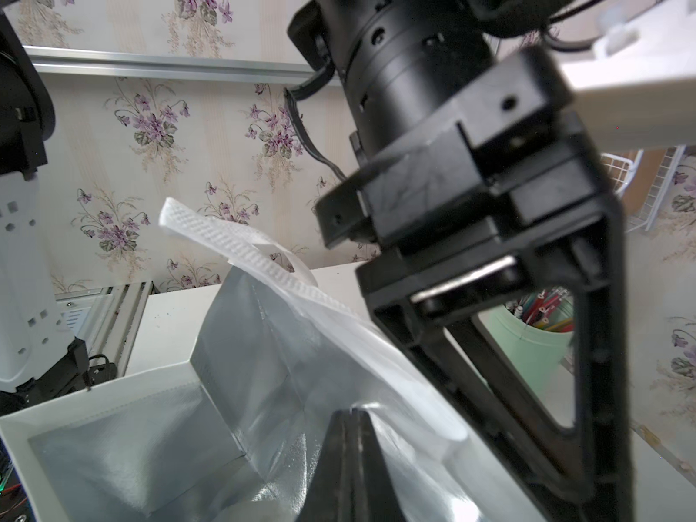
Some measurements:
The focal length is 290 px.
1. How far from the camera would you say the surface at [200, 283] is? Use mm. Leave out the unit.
683
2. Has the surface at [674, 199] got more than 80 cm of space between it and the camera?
No.
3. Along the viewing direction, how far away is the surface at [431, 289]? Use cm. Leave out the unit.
7.9
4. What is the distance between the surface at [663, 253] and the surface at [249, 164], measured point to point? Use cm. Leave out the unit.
70.0
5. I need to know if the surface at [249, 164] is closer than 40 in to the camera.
Yes.
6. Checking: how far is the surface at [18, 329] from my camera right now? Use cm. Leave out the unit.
24.7
